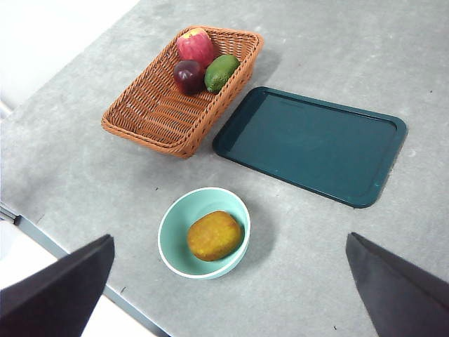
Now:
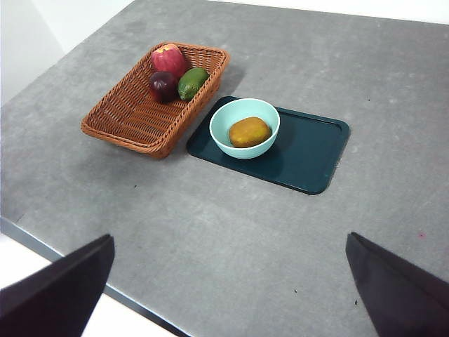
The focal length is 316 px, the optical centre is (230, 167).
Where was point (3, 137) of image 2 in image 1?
[28, 130]
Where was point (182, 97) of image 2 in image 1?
[209, 89]
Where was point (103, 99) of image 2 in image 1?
[125, 91]
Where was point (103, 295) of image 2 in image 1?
[119, 311]
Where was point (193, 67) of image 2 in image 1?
[222, 53]
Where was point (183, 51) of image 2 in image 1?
[212, 36]
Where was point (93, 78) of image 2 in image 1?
[118, 67]
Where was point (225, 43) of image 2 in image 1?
[259, 25]
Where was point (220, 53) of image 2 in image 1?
[253, 37]
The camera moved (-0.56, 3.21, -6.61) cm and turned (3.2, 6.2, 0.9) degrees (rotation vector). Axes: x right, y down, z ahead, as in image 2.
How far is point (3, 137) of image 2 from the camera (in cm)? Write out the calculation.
In image 1: (28, 130)
Lens distortion: small
Corrected for the turn = (28, 130) rotated by (-3.2, -6.2, -0.9) degrees = (-23, 149)
Shift in x = -23 - 3 = -26 px
Pixels from centre = -23 - 230 = -253 px
Depth = (focal length × move right - pixels from centre × move ahead) / shift = (316 × (-0.56) - (-253) × (-6.61)) / (-26) = (-176.96 - 1672.33) / (-26) = -1849.29 / (-26) = 71.1 cm
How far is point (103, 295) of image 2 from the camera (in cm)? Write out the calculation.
In image 1: (119, 311)
Lens distortion: small
Corrected for the turn = (119, 311) rotated by (-3.2, -6.2, -0.9) degrees = (78, 342)
Shift in y = 342 - 295 = 47 px
Pixels from centre = 342 - 167 = 175 px
Depth = (focal length × move down - pixels from centre × move ahead) / shift = (316 × 3.21 - 175 × (-6.61)) / 47 = (1014.36 - (-1156.75)) / 47 = 2171.11 / 47 = 46.2 cm
